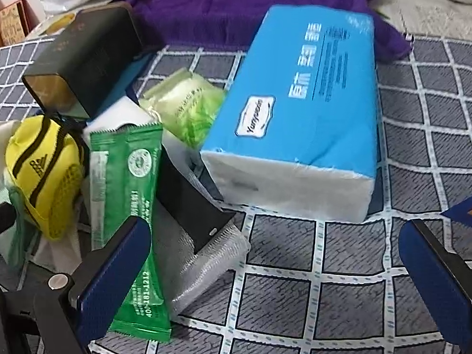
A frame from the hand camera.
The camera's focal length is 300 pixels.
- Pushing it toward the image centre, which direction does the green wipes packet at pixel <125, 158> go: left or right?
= right
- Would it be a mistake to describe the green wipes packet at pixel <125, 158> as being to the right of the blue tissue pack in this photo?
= yes
